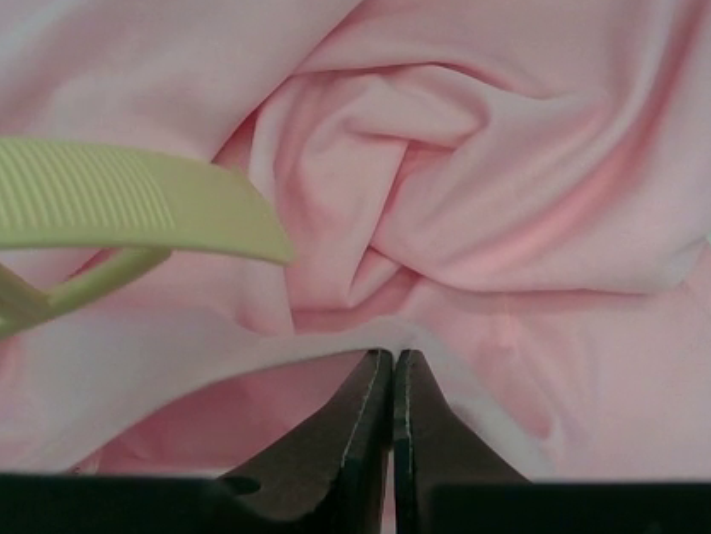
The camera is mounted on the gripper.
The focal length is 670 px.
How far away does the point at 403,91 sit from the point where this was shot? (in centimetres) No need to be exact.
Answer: 25 cm
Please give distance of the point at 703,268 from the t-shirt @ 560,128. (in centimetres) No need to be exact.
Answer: 8 cm
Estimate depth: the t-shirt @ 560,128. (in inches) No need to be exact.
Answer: 10 in
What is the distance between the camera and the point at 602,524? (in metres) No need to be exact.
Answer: 0.03 m
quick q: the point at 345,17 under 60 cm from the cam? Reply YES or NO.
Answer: YES
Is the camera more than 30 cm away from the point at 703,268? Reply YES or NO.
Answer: NO
